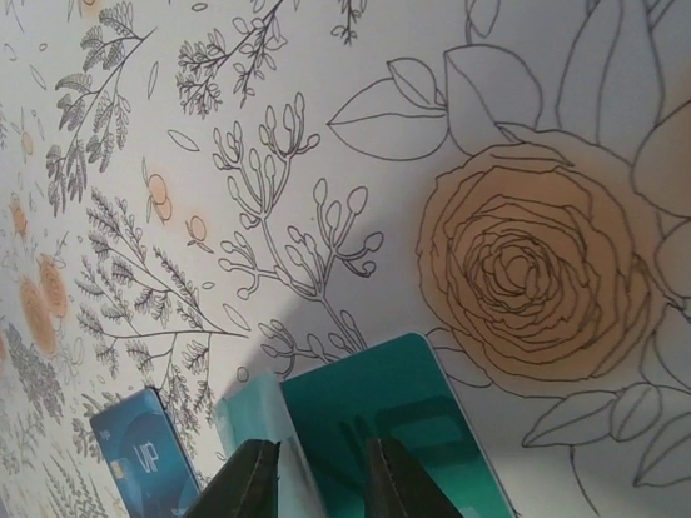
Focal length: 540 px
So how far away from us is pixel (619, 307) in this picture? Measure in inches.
approx. 3.0 in
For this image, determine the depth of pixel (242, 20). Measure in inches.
approx. 4.4 in
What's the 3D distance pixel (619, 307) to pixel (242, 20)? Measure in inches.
approx. 3.5 in
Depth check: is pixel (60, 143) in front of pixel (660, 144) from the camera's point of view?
no
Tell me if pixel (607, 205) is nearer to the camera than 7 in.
yes
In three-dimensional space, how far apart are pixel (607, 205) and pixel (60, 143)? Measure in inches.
approx. 7.2 in
